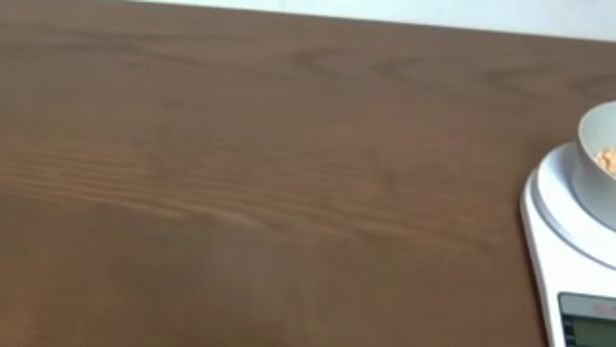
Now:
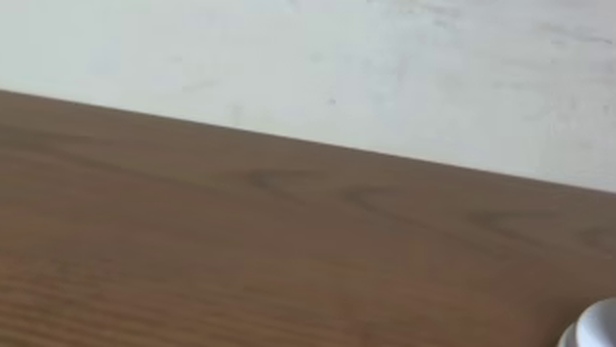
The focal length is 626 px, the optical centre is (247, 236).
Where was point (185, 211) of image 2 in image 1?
[248, 94]
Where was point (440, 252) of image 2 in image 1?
[451, 111]
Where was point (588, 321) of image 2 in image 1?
[548, 161]
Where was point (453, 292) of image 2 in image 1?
[458, 143]
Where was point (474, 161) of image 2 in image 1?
[492, 24]
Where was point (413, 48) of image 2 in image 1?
out of view
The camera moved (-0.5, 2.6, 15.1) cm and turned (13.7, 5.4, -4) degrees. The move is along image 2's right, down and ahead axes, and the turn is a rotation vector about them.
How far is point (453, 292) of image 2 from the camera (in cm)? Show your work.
Match in image 1: (458, 143)
Lens distortion: small
Without the rotation = (458, 143) rotated by (-13.7, -5.4, 4) degrees = (394, 306)
Disparity in x = 394 - 453 = -59 px
Pixels from centre = 394 - 247 = 147 px
Depth = (focal length · move right - pixels from centre · move ahead) / disparity = (626 · (-0.5) - 147 · 15.1) / (-59) = (-313 - 2219.7) / (-59) = -2532.7 / (-59) = 42.9 cm
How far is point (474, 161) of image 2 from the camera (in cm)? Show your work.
Match in image 1: (492, 24)
Lens distortion: small
Without the rotation = (492, 24) rotated by (-13.7, -5.4, 4) degrees = (425, 199)
Disparity in x = 425 - 474 = -49 px
Pixels from centre = 425 - 247 = 178 px
Depth = (focal length · move right - pixels from centre · move ahead) / disparity = (626 · (-0.5) - 178 · 15.1) / (-49) = (-313 - 2687.8) / (-49) = -3000.8 / (-49) = 61.2 cm
